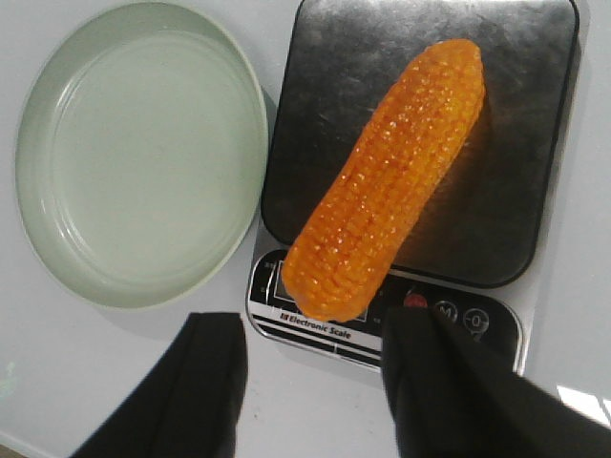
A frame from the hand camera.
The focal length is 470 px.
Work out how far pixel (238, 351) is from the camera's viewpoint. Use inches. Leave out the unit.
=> 4.2
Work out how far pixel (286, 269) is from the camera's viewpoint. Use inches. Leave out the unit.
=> 8.3
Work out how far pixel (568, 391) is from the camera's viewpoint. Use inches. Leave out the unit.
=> 9.3
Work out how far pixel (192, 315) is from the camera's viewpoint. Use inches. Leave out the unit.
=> 4.6
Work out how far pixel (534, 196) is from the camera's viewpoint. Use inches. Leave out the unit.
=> 8.3
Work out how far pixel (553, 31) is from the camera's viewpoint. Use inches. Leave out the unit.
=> 8.4
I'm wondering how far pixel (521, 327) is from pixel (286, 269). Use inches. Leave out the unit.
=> 4.5
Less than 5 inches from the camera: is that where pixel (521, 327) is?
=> no
